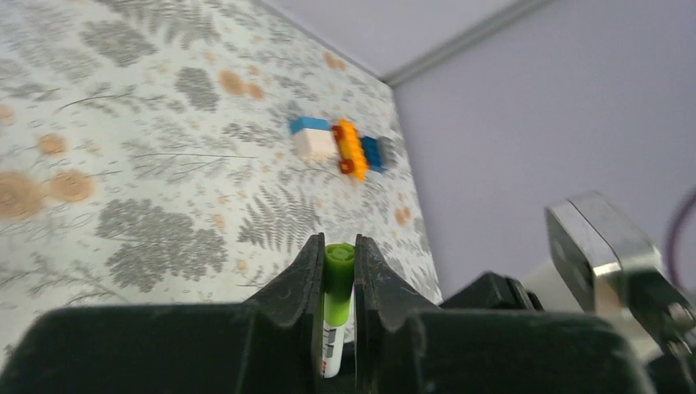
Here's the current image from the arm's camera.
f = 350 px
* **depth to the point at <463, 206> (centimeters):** 81.4
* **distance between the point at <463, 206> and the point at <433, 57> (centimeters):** 37.4
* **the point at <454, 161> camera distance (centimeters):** 83.6
